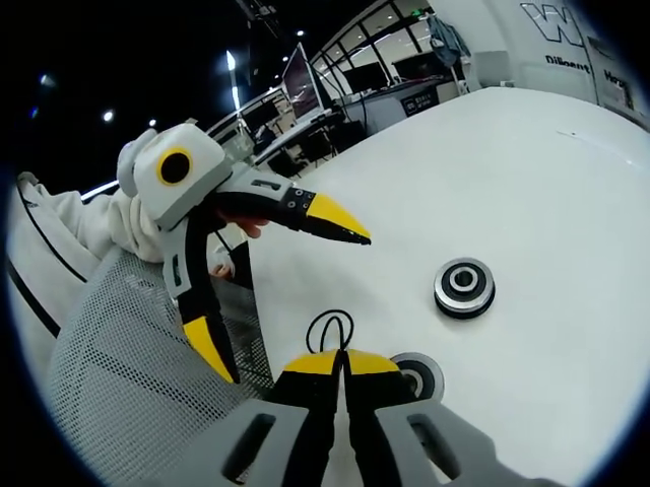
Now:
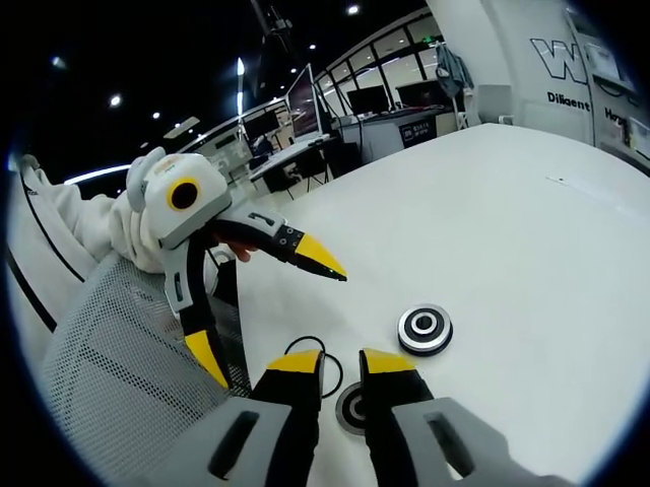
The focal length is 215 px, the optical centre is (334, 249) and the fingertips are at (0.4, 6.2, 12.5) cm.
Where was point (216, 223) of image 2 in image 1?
[217, 197]
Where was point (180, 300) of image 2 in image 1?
[178, 285]
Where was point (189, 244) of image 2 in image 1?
[188, 222]
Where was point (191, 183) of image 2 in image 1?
[181, 152]
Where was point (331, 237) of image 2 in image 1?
[348, 203]
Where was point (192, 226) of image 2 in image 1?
[189, 202]
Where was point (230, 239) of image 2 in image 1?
[236, 215]
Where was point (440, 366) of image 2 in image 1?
[485, 328]
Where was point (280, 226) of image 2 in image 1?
[288, 189]
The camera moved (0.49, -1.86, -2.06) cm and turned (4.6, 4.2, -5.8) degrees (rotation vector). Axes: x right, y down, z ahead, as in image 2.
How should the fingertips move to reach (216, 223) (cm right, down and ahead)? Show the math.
Same point in image 1: (217, 197)
Lens distortion: too large to triangulate
Depth by eye ≈ 17.5 cm
Right of the camera ≈ -10.7 cm
Down from the camera ≈ -2.4 cm
Offset = (right, down, depth) − fingertips = (-10.7, -2.4, 17.5) − (0.4, 6.2, 12.5) = (-11.1, -8.6, 5.0) cm
Between the fingers? no
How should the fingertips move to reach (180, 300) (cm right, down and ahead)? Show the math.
Same point in image 1: (178, 285)
Lens distortion: too large to triangulate
Depth by eye ≈ 13.9 cm
Right of the camera ≈ -12.6 cm
Down from the camera ≈ 4.2 cm
Offset = (right, down, depth) − fingertips = (-12.6, 4.2, 13.9) − (0.4, 6.2, 12.5) = (-13.0, -2.0, 1.4) cm
Between the fingers? no
